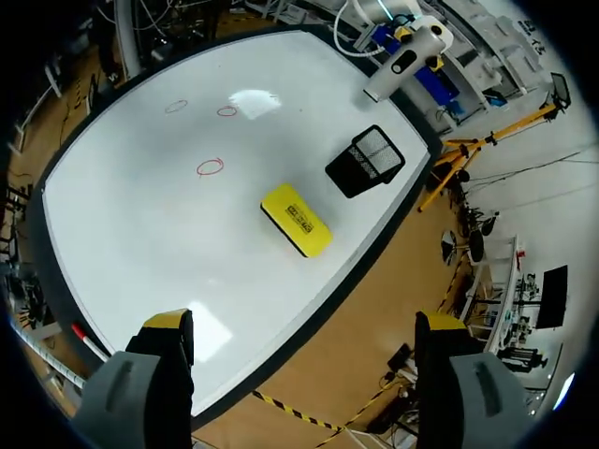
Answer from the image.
The depth of the eraser at (296, 218) is 27.5cm.
The estimated depth of the spot at (283, 297) from the camera is 27.9cm.
From the camera's viewpoint, the closer of the spot at (172, 166) and the spot at (383, 115) is the spot at (172, 166).
The depth of the spot at (295, 271) is 29.1cm.
For the spot at (279, 293) versus the spot at (387, 346), the deeper object is the spot at (387, 346).
